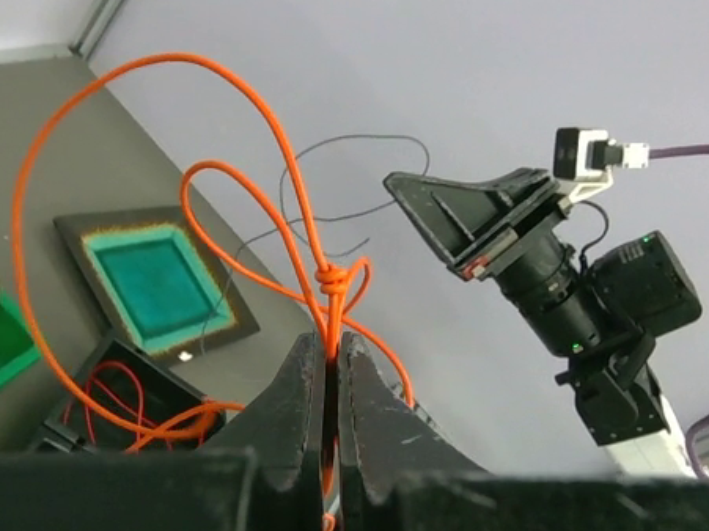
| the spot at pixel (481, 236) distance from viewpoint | 463 mm |
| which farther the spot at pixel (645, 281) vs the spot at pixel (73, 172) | the spot at pixel (73, 172) |
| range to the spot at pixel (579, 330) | 485 mm |
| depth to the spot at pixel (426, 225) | 467 mm |
